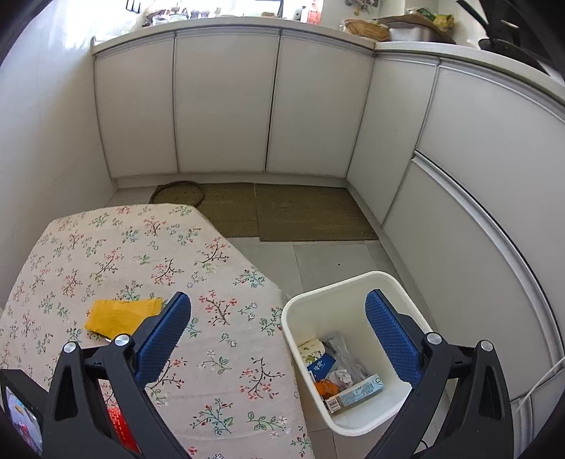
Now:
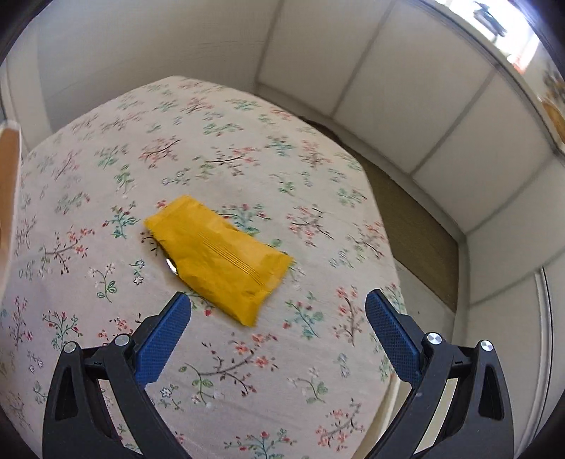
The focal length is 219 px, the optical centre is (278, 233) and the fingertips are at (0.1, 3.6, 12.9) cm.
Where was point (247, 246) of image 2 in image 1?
[136, 307]
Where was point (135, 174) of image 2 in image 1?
[66, 306]
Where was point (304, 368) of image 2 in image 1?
[203, 354]
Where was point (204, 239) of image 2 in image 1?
[114, 316]
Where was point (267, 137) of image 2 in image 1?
[121, 235]
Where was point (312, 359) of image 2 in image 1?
[204, 346]
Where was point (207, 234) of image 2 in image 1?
[115, 313]
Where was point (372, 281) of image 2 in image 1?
[225, 279]
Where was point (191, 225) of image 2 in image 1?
[106, 313]
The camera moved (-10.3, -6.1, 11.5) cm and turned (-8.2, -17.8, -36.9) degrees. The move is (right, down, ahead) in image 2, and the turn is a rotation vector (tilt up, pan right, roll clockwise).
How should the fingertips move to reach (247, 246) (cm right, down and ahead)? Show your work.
Match in image 1: (136, 307)
Lens distortion: too large to triangulate
Depth: about 19.6 cm
Right of the camera = (x - centre x) * depth / focal length = (247 - 278) * 19.6 / 219 = -2.8 cm
Down from the camera = (y - centre y) * depth / focal length = (246 - 233) * 19.6 / 219 = 1.2 cm
From the fingertips = (right, down, depth) - fingertips = (-2.8, 1.2, 19.6) - (0.1, 3.6, 12.9) = (-2.9, -2.4, 6.7) cm
If I closed now, would that point be between the fingertips? no
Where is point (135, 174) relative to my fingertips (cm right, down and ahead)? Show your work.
Match in image 1: (66, 306)
Lens distortion: too large to triangulate
Depth: about 20.8 cm
Right of the camera: about -16.7 cm
Down from the camera: about -6.9 cm
From the fingertips = (right, down, depth) - fingertips = (-16.7, -6.9, 20.8) - (0.1, 3.6, 12.9) = (-16.8, -10.5, 7.9) cm
If I closed now, would that point be between the fingertips? no
